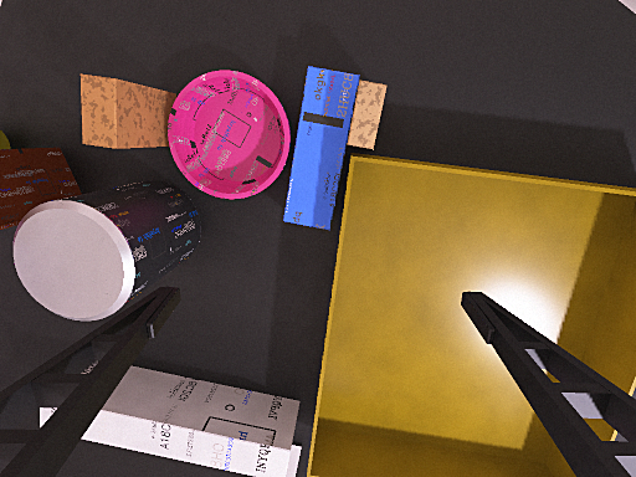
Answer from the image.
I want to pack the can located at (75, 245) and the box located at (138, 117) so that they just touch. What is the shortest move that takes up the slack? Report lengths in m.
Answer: 0.03
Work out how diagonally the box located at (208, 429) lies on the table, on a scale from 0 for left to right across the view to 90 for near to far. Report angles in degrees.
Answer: 10
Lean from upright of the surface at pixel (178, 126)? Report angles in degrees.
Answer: 12
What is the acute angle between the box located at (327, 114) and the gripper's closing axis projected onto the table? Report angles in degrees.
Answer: 80
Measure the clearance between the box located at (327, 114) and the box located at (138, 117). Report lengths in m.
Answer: 0.10
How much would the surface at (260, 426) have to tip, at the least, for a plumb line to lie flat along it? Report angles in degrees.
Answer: 0
